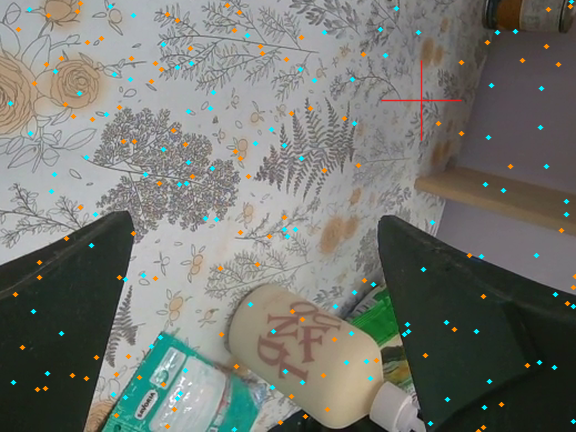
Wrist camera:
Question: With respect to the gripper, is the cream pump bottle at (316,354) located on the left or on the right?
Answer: right

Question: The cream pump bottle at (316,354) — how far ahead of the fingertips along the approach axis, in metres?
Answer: 0.022 meters

